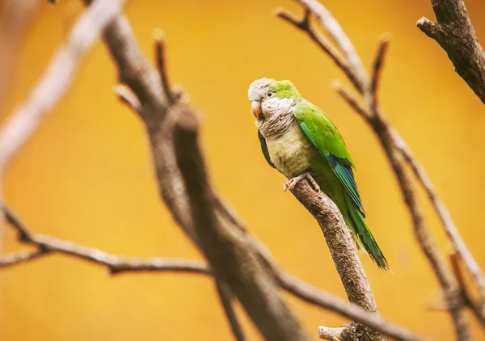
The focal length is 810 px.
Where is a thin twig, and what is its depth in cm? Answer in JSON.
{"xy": [320, 42], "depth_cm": 101.7}
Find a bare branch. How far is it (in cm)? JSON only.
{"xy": [179, 200], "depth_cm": 73.4}
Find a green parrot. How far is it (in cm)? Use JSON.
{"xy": [309, 153], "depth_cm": 106.5}
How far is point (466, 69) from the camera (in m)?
0.926
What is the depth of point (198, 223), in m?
0.669
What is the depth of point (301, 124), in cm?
106.0
